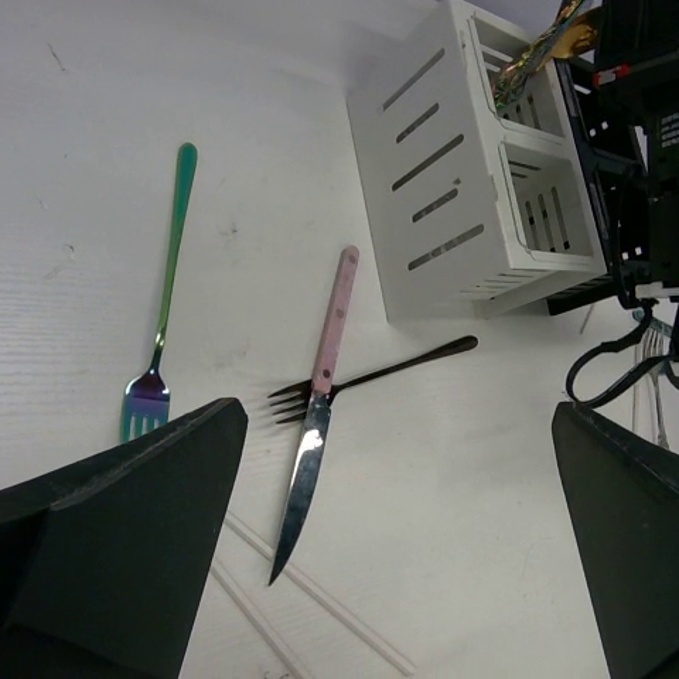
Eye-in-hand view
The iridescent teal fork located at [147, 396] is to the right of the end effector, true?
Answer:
No
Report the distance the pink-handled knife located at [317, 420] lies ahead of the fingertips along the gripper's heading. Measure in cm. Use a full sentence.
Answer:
Along the gripper's pointing direction, the pink-handled knife located at [317, 420] lies ahead of the fingertips by 11.1 centimetres.
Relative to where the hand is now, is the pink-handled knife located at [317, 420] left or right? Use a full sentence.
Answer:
Relative to my fingers, the pink-handled knife located at [317, 420] is on my left.
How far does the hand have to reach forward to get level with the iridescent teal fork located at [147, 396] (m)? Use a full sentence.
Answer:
Looking down the gripper's axis, the fingertips are behind the iridescent teal fork located at [147, 396] by 0.088 metres.
